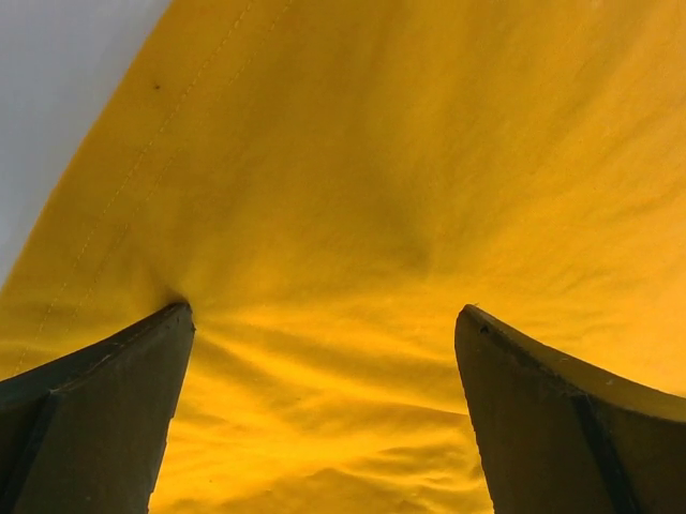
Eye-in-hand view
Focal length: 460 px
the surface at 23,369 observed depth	14.0 centimetres.
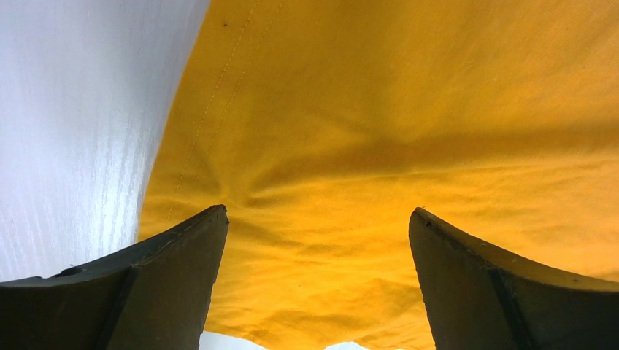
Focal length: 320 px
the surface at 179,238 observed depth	10.3 centimetres.
